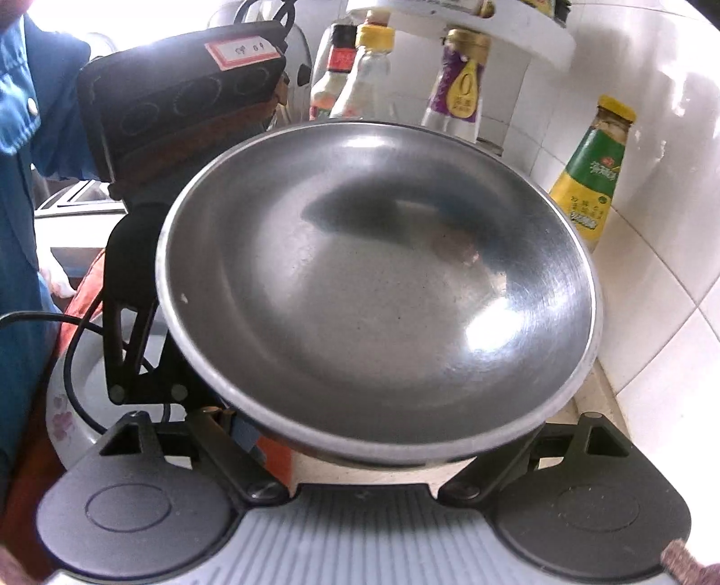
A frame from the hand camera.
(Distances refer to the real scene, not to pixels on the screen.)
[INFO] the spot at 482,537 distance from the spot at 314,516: 29 millimeters
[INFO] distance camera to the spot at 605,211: 242 millimeters
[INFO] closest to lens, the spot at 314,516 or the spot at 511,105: The spot at 314,516
